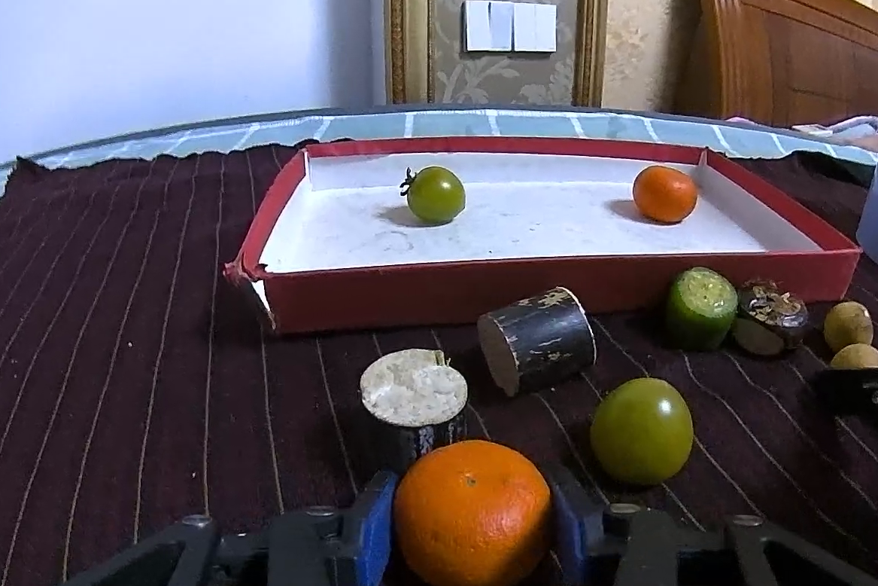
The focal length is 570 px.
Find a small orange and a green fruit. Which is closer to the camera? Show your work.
Small orange: pixel (471, 505), depth ≈ 12.7 cm
Green fruit: pixel (642, 434), depth ≈ 16.6 cm
Depths: 12.7 < 16.6
Closer to the camera: small orange
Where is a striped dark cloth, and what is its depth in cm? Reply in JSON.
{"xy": [78, 386], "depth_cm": 20.7}
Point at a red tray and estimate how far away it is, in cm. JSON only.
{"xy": [346, 240], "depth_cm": 31.6}
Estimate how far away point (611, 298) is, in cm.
24.8
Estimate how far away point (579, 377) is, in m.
0.222
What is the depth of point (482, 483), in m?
0.132
